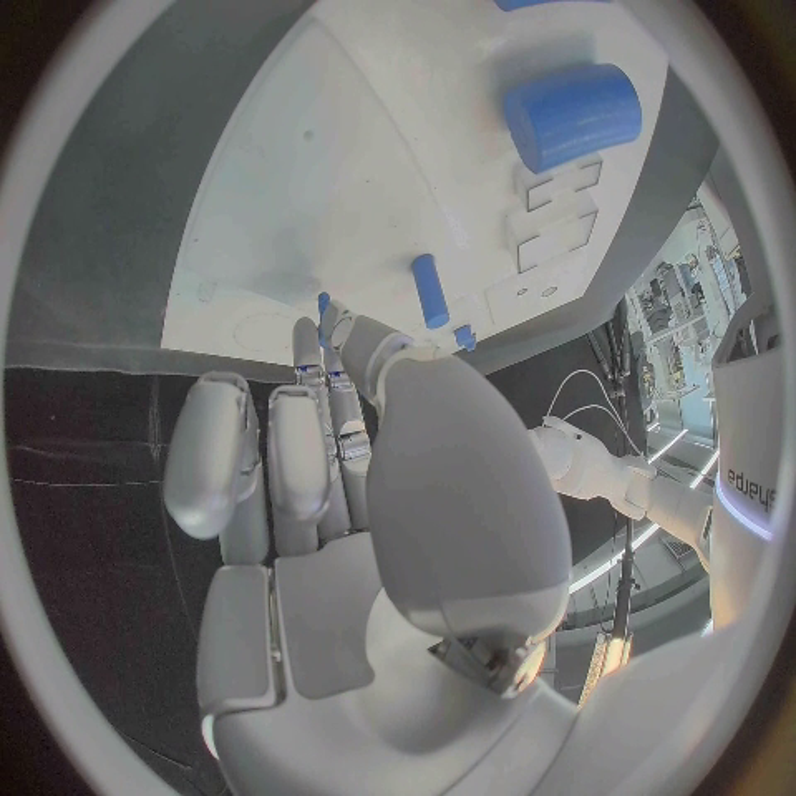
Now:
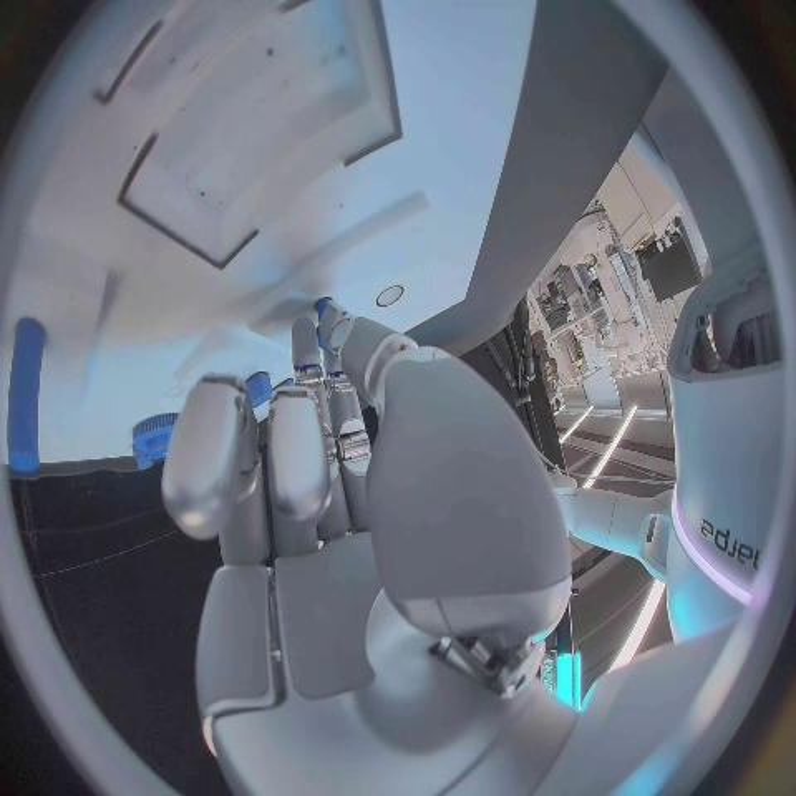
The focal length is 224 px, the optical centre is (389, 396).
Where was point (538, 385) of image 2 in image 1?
[632, 384]
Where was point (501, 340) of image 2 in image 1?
[602, 334]
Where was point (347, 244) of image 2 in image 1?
[544, 266]
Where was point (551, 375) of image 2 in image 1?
[648, 382]
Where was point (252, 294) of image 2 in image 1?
[497, 279]
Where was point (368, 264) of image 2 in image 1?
[546, 274]
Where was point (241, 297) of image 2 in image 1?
[492, 280]
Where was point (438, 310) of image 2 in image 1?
[564, 302]
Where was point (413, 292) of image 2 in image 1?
[557, 290]
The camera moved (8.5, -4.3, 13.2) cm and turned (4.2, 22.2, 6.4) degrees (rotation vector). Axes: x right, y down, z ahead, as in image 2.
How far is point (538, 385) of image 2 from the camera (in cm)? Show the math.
Match in image 1: (632, 384)
Lens distortion: too large to triangulate
Depth by eye: about 126.0 cm
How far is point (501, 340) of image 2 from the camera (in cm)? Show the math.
Match in image 1: (602, 334)
Lens distortion: too large to triangulate
Depth by eye: about 69.7 cm
